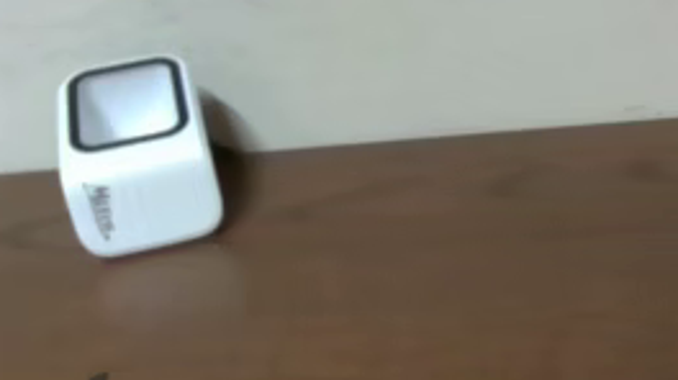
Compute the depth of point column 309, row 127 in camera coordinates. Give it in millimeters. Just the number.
625
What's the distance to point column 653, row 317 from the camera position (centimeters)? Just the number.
37.8
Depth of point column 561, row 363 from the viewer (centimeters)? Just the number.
36.1
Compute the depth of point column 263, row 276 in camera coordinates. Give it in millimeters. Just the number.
474
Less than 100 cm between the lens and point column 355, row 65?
yes
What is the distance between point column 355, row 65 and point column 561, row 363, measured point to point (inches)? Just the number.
11.9
